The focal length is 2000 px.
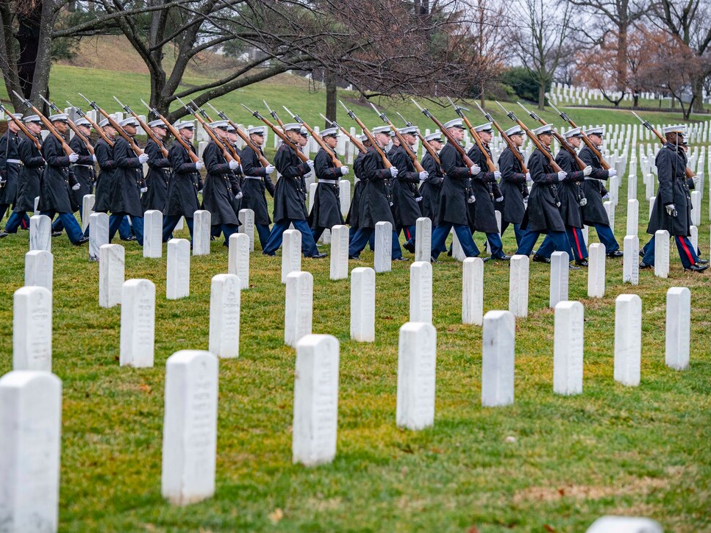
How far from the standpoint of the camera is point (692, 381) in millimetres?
13883

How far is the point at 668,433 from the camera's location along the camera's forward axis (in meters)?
11.2

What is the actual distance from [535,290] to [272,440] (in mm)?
11703

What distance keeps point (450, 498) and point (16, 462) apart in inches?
89.7

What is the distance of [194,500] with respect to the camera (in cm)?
836

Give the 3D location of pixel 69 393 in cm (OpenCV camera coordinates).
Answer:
(-173, 77, 1211)

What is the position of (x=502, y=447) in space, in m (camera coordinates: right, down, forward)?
(0.76, 0.93, 10.32)

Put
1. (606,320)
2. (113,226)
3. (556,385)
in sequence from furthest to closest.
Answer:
(113,226) > (606,320) > (556,385)

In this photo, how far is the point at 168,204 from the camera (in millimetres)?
27313

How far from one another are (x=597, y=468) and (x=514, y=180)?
17782 millimetres

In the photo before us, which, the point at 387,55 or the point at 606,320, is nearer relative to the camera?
the point at 606,320

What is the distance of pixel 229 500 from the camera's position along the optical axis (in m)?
8.47

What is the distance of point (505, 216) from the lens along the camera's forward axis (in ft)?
90.6

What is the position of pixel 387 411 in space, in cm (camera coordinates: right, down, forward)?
(19, 84, 1163)

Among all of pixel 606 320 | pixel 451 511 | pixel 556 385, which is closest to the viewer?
pixel 451 511

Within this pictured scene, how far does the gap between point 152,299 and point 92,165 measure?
16.5 metres

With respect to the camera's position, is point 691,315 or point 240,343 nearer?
point 240,343

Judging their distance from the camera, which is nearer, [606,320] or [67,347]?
[67,347]

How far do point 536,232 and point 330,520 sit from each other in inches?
692

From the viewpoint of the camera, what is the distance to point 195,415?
8.27 metres

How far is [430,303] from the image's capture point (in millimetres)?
16551

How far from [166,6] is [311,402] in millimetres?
26535

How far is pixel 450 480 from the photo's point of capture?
922 centimetres
